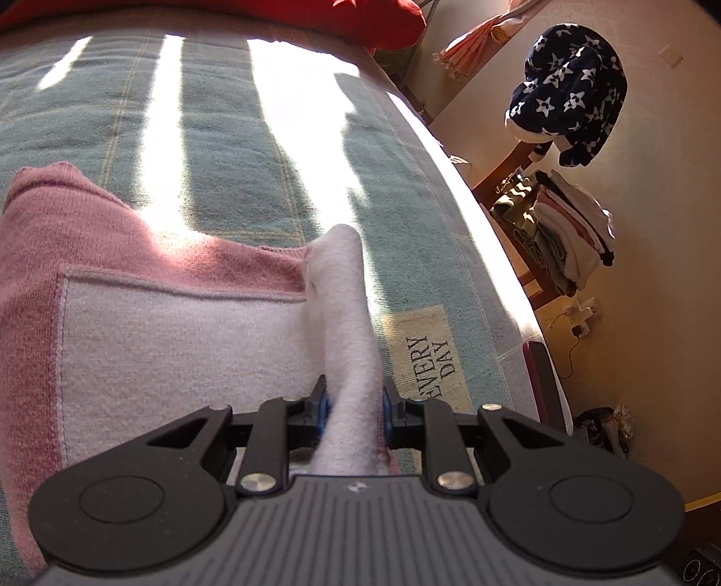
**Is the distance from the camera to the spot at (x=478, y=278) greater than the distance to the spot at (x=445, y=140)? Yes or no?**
No

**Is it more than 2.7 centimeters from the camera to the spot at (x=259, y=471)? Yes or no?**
Yes

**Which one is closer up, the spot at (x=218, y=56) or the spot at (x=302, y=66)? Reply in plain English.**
The spot at (x=218, y=56) is closer.

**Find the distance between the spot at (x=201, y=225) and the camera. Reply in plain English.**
That's 21.4 centimeters.

